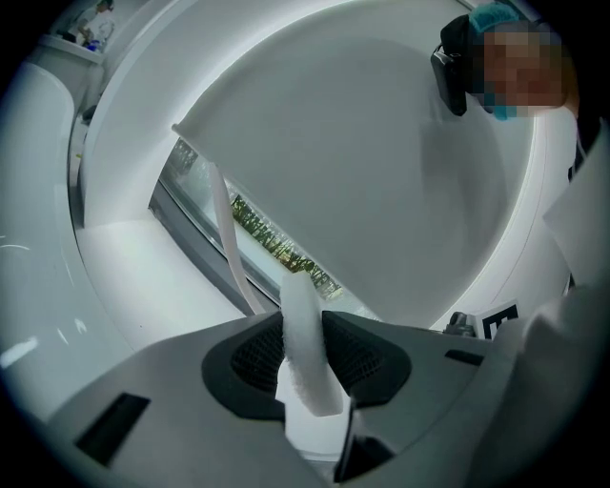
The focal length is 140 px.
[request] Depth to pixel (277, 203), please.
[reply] 23.5 centimetres
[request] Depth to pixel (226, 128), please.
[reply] 21.3 centimetres
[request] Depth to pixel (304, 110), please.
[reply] 20.2 centimetres
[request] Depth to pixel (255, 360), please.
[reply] 6.2 centimetres
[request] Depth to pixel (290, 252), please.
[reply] 69.6 centimetres
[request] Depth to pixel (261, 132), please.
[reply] 21.5 centimetres
